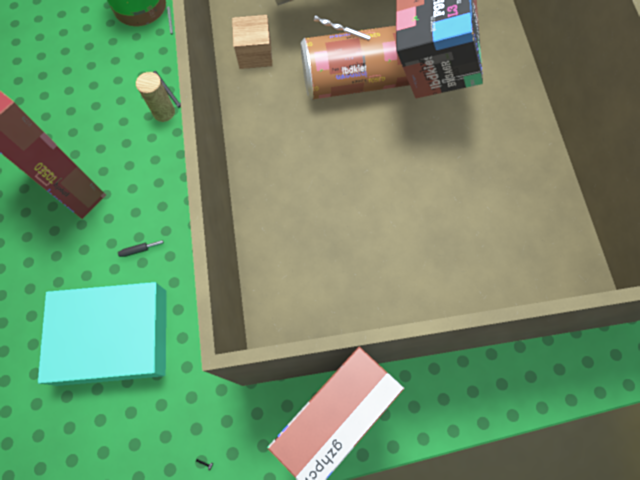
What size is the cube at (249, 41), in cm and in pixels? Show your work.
Real span ≈ 4.1 cm
Edges: (234, 43), (270, 40)
Span in pixels = √((270 − 234)² + (43 − 40)²) = 36 px
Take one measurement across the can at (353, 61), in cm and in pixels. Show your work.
Real span ≈ 6.1 cm
Edges: (350, 35), (358, 92)
Span in pixels = √((358 − 350)² + (92 − 35)²) = 58 px
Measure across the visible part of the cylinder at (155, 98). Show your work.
Real span ≈ 5.8 cm
Edges: (144, 74), (166, 120)
Span in pixels = √((166 − 144)² + (120 − 74)²) = 51 px
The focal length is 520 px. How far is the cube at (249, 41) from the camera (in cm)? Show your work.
Distance = focal length × real span / span in pixels = 520 × 4.1 / 36 = 59.2 cm
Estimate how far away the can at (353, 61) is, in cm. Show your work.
Distance = focal length × real span / span in pixels = 520 × 6.1 / 58 = 54.7 cm
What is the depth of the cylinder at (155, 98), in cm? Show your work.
Distance = focal length × real span / span in pixels = 520 × 5.8 / 51 = 59.1 cm
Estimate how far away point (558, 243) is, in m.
0.55
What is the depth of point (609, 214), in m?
0.52
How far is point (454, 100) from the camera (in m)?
0.61
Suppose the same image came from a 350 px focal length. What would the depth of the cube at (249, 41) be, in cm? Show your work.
Distance = focal length × real span / span in pixels = 350 × 4.1 / 36 = 39.9 cm
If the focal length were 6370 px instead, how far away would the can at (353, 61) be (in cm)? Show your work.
Distance = focal length × real span / span in pixels = 6370 × 6.1 / 58 = 669.9 cm
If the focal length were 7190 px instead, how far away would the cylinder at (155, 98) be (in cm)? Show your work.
Distance = focal length × real span / span in pixels = 7190 × 5.8 / 51 = 817.7 cm
